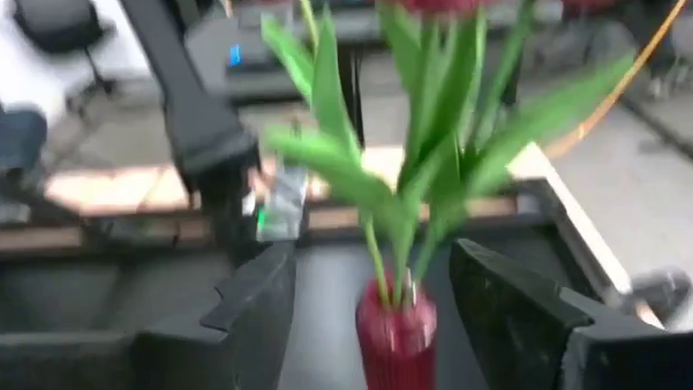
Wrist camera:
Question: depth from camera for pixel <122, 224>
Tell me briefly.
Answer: The scene depth at pixel <122, 224> is 45.9 cm.

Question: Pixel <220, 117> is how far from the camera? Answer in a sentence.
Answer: Seen from the camera, pixel <220, 117> lies at a depth of 37.5 cm.

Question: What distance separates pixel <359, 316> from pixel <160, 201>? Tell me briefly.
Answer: The distance from pixel <359, 316> to pixel <160, 201> is 38.9 cm.

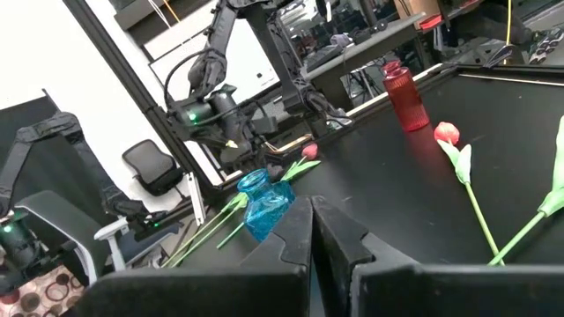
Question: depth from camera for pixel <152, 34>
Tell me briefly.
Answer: The scene depth at pixel <152, 34> is 274.9 cm.

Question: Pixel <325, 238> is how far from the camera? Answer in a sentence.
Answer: Seen from the camera, pixel <325, 238> lies at a depth of 7.9 cm.

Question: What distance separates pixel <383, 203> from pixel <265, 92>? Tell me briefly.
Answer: The distance from pixel <383, 203> to pixel <265, 92> is 325.1 cm.

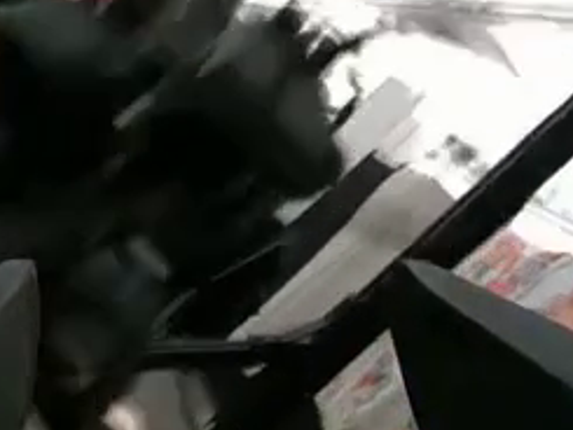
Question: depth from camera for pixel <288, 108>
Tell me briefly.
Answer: The scene depth at pixel <288, 108> is 30.9 cm.

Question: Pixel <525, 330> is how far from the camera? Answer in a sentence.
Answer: Seen from the camera, pixel <525, 330> lies at a depth of 8.7 cm.

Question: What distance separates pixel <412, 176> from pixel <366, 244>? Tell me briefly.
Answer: The distance from pixel <412, 176> to pixel <366, 244> is 42.8 cm.

